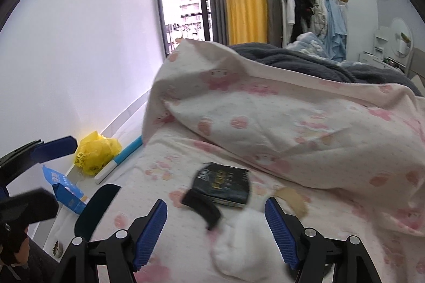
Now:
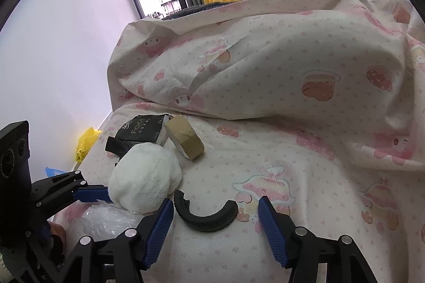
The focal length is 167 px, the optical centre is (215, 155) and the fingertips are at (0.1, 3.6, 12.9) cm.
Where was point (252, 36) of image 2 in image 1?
[352, 130]
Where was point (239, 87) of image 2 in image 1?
[331, 169]
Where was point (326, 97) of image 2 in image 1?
[379, 185]
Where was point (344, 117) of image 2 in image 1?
[382, 196]
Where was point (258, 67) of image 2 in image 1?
[351, 159]
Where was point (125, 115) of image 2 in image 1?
[181, 152]
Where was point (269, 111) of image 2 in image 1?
[340, 187]
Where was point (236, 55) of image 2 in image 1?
[336, 142]
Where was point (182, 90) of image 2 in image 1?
[270, 151]
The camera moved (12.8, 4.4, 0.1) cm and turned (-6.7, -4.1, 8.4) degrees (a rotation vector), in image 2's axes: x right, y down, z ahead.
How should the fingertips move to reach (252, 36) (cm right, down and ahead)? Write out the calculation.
Match in image 1: (352, 130)
Lens distortion: too large to triangulate
Depth by eye ~ 12.6 cm
Right of the camera ~ 3.5 cm
Down from the camera ~ -11.3 cm
Offset = (right, down, depth) - fingertips = (3.5, -11.3, 12.6) - (0.1, 3.6, 12.9) = (3.4, -14.9, -0.3) cm
Between the fingers? no
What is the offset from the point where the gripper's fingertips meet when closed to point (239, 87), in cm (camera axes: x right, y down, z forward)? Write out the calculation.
Match in image 1: (331, 169)
Lens distortion: too large to triangulate
Depth by eye ~ 15.6 cm
Right of the camera ~ 2.4 cm
Down from the camera ~ -6.8 cm
Offset = (right, down, depth) - fingertips = (2.4, -6.8, 15.6) - (0.1, 3.6, 12.9) = (2.3, -10.4, 2.7) cm
Between the fingers? no
